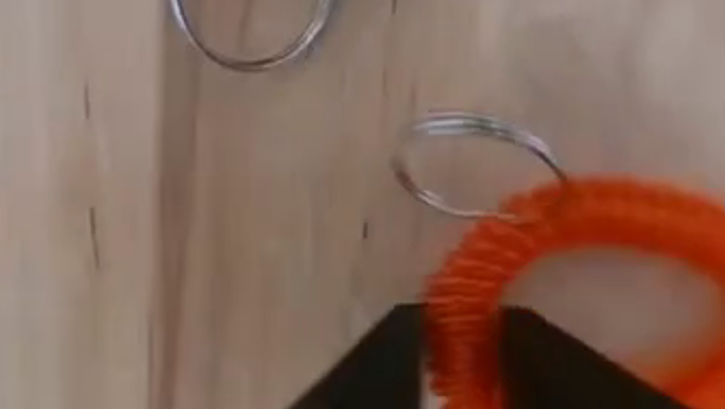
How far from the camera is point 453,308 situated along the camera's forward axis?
9.8 centimetres

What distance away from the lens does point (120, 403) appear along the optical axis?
0.112 m

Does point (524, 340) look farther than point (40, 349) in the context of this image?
No

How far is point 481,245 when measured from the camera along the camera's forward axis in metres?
0.098

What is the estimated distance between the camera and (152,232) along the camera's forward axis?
0.349 ft

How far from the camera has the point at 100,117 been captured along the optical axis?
10.4cm

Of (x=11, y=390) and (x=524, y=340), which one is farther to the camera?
(x=11, y=390)

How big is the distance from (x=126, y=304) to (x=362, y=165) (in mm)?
42

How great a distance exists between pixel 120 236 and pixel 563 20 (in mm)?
72

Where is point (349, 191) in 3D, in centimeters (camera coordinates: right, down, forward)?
(-0.2, -0.2, 10.3)

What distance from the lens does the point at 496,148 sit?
10.1cm

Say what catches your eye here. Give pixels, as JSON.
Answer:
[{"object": "ribbed orange coil band", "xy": [652, 293]}, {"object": "thin steel key ring", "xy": [479, 163]}]

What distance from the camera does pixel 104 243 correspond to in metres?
0.107

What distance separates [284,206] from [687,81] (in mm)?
61

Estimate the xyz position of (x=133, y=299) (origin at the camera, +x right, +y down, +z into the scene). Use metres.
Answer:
(-0.035, 0.015, 0.108)

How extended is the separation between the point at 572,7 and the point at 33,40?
0.076 meters

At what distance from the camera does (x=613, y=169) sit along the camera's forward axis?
10.0 cm
